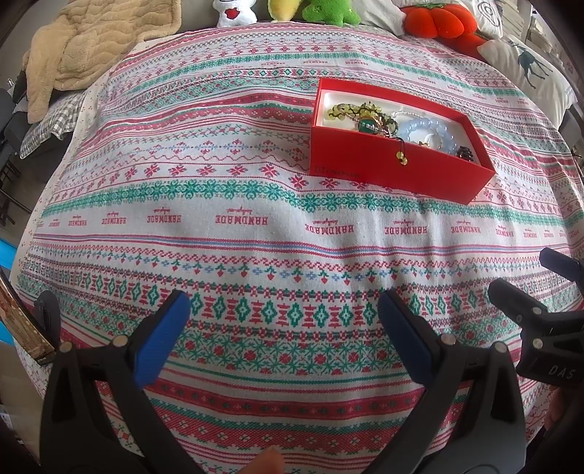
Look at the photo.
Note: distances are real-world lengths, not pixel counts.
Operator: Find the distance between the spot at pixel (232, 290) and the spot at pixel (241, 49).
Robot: 41.3 cm
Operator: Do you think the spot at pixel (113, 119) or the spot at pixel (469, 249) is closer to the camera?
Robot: the spot at pixel (469, 249)
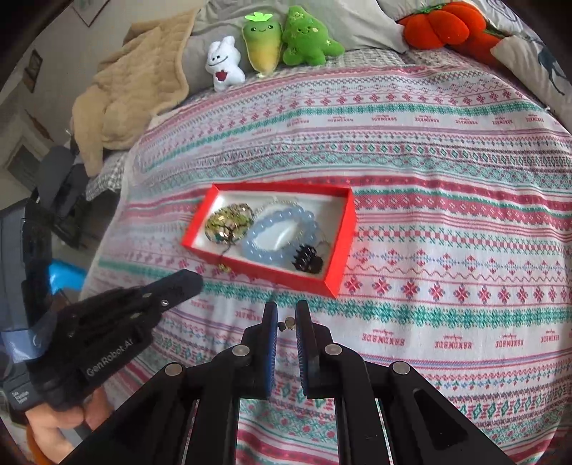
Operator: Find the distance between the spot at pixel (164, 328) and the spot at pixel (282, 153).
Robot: 29.7 cm
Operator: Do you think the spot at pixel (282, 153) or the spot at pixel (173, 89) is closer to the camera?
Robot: the spot at pixel (282, 153)
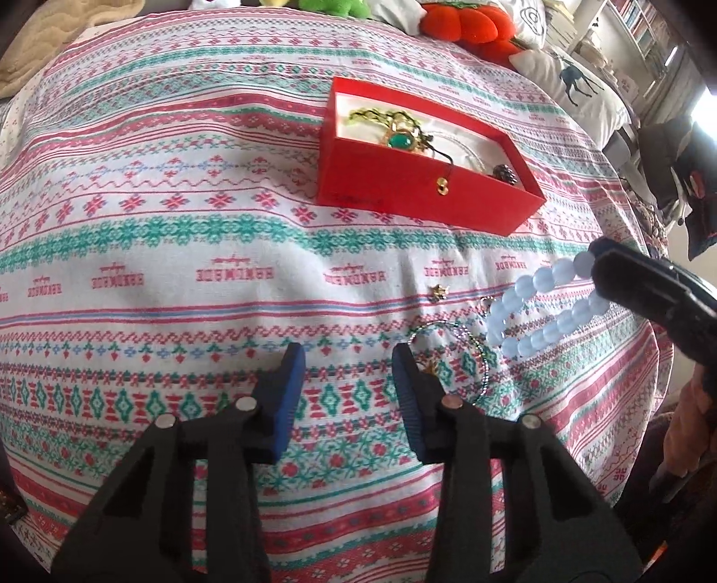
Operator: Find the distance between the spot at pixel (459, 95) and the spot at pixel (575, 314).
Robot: 40.4 cm
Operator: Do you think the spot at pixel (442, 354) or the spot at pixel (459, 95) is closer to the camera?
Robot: the spot at pixel (442, 354)
